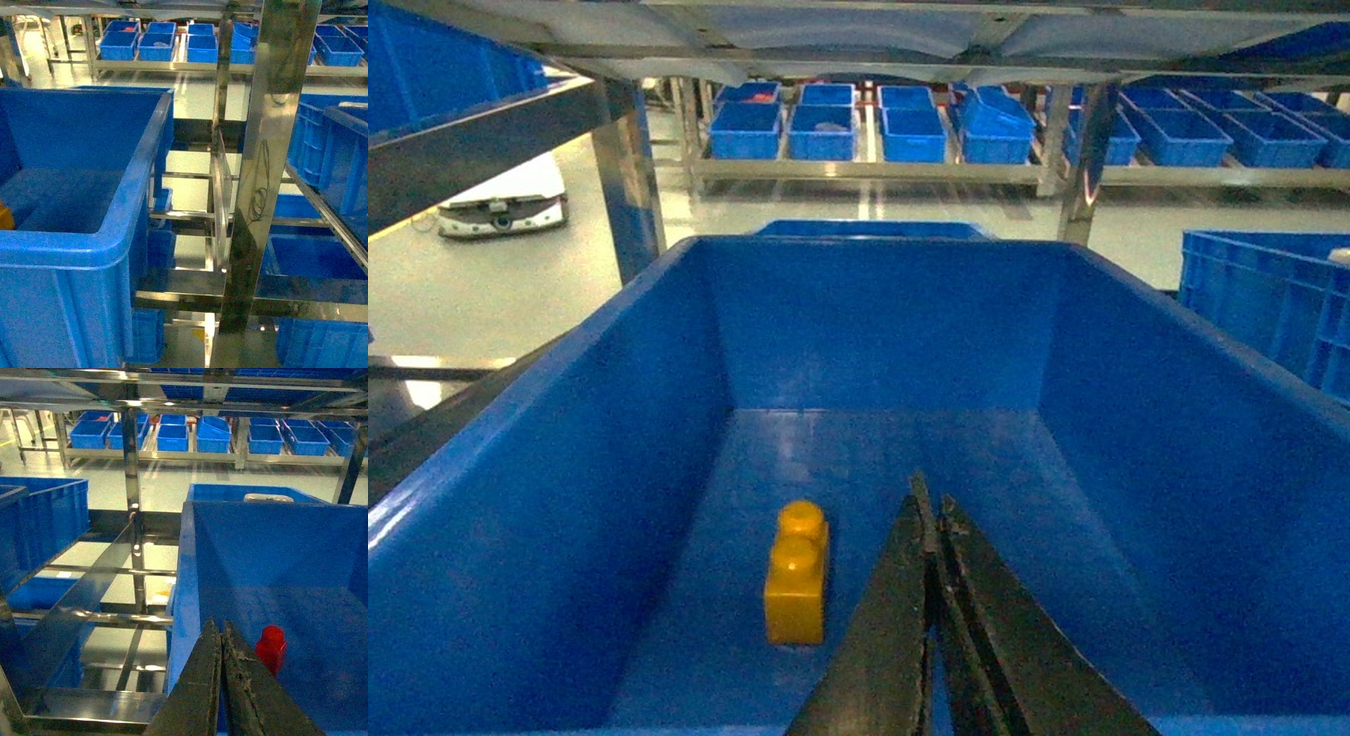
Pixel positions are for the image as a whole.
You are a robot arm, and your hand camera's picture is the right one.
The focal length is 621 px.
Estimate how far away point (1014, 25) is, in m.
0.46
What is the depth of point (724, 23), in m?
0.48
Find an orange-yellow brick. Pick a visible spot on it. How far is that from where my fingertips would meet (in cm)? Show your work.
Where the fingertips would meet: pixel (927, 522), depth ≈ 10.0 cm
Orange-yellow brick: pixel (798, 573), depth ≈ 33.3 cm
Forward = object depth - fingertip depth = 33.3 - 10.0 = 23.3 cm
Right of the fingertips ≈ -4.9 cm
Down from the fingertips ≈ 8.0 cm
Total distance = √(forward² + right² + down²) = √(23.3² + (-4.9)² + 8.0²) = 25.1 cm
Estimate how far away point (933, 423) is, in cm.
58.6
